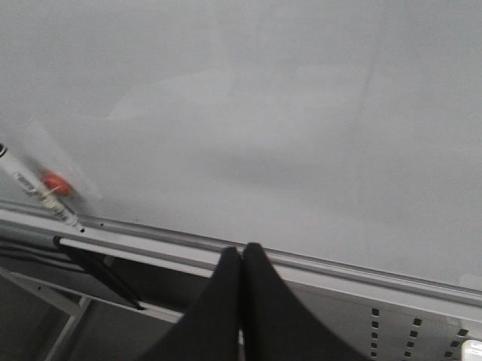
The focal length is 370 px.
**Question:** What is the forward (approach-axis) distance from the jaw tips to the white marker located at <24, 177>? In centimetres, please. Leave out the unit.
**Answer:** 21.0

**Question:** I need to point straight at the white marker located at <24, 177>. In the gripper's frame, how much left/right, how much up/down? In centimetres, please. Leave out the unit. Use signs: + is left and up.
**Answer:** [+19.1, -4.8]

